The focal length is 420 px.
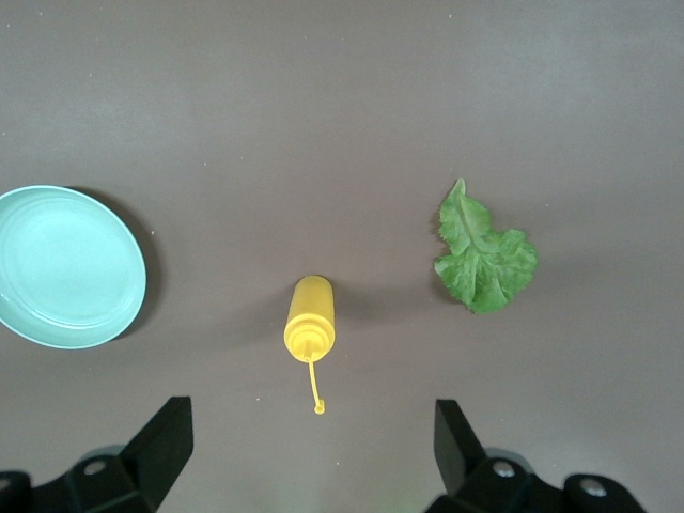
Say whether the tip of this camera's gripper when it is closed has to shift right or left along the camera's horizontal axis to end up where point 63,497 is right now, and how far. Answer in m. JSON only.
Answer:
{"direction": "left", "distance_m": 0.055}

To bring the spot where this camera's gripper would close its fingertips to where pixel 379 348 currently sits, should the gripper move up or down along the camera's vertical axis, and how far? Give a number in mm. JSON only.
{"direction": "down", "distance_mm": 60}

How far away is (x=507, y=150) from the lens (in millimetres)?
486

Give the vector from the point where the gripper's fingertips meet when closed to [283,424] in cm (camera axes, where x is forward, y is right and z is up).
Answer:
(40.8, -7.4, -17.1)

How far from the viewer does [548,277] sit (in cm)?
52.9

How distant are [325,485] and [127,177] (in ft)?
1.631

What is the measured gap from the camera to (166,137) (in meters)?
0.469

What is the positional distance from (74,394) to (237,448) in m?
0.230

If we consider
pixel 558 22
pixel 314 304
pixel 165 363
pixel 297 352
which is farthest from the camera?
pixel 165 363

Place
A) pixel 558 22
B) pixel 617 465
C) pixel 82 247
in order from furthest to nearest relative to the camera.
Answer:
pixel 617 465, pixel 82 247, pixel 558 22

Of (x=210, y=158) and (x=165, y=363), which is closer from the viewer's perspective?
(x=210, y=158)

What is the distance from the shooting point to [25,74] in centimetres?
44.8

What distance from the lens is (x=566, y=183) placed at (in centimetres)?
49.9

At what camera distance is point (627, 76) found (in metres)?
0.470

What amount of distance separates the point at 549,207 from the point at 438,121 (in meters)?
0.176

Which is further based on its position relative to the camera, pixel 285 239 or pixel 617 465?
pixel 617 465

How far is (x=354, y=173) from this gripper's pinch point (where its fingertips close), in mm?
361

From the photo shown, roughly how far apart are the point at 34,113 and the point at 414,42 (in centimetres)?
43.0

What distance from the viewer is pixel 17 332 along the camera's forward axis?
49.7cm

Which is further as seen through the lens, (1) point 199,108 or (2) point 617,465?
(2) point 617,465

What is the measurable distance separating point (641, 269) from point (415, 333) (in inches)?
12.01

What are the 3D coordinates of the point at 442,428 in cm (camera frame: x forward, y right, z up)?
(13.5, 3.2, -5.6)

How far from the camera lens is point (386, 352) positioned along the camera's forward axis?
54.8 cm

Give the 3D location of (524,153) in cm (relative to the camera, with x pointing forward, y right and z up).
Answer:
(48.8, 21.3, 12.4)

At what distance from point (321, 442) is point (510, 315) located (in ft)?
1.031

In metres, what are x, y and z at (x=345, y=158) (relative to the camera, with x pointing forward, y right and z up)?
(0.482, 0.001, 0.116)

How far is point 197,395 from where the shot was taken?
555 millimetres
